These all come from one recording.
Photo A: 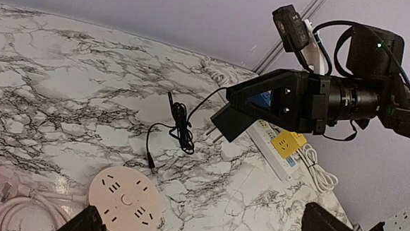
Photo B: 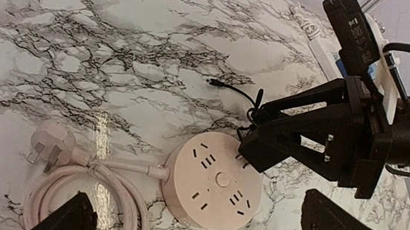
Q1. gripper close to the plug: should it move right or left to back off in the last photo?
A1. Right.

